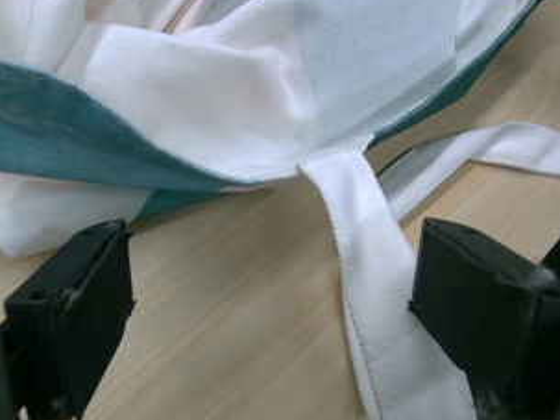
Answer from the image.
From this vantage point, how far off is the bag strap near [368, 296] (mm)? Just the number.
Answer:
96
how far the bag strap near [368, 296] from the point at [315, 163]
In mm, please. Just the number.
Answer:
49
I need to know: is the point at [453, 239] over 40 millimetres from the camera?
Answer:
Yep
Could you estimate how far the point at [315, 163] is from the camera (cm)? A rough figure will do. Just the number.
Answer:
13
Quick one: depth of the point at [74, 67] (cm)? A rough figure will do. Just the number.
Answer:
13
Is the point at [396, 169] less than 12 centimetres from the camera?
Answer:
Nope
